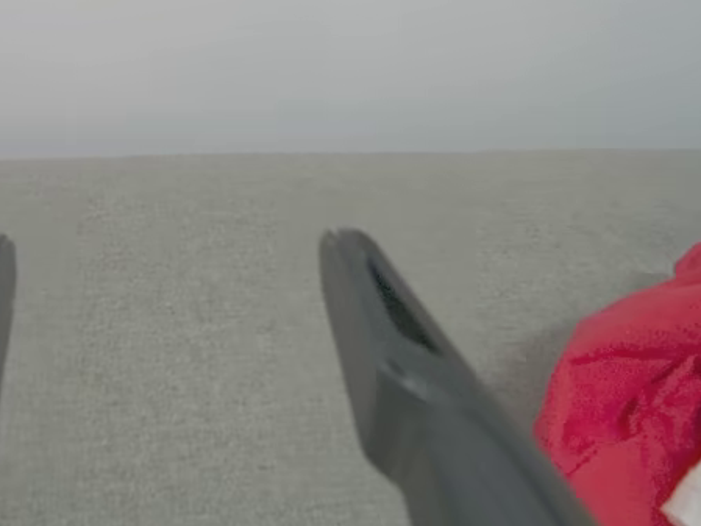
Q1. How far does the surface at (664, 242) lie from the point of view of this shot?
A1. 0.443 meters

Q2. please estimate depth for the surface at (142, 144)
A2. 0.610 meters

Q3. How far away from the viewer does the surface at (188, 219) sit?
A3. 0.404 meters

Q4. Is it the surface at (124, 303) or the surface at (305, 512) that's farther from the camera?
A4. The surface at (124, 303)

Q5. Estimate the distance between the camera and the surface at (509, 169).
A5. 0.488 meters

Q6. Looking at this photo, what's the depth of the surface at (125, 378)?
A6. 0.318 meters

